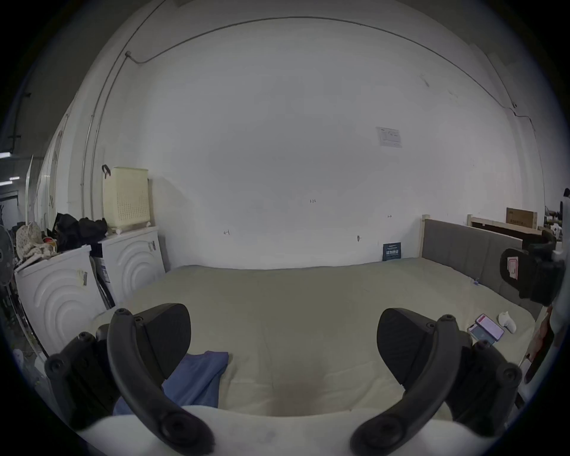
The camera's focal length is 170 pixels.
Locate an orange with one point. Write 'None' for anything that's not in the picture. None
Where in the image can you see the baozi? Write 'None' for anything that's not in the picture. None
I need the actual distance from the olive-green bed at (x=292, y=292) to the surface at (x=348, y=177), not the on-screen one. Say it as you would aloud. Write 'None' for anything that's not in the picture. eighty-five centimetres
